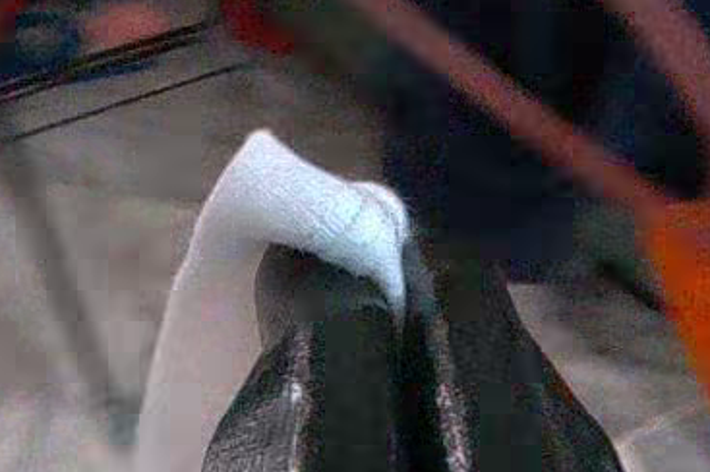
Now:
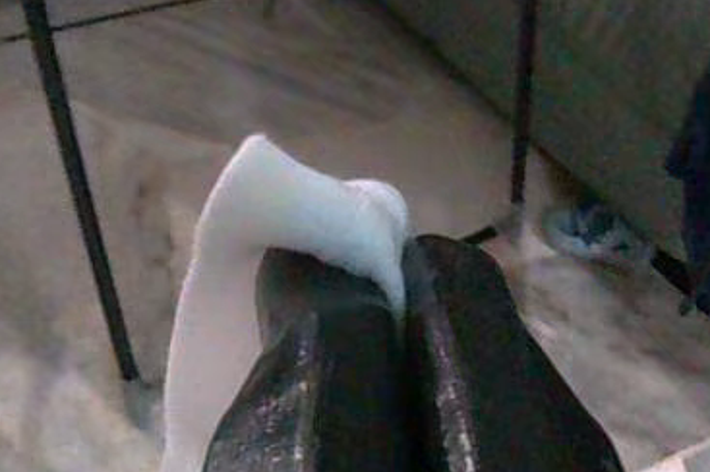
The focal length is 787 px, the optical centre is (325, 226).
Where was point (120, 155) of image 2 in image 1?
[109, 226]
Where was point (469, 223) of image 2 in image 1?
hidden
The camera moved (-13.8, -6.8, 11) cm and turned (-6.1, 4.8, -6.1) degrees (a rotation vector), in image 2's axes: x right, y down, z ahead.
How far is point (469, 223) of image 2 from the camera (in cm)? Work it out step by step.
Same point in image 1: hidden, so can't triangulate
Depth by eye ≈ 101.7 cm
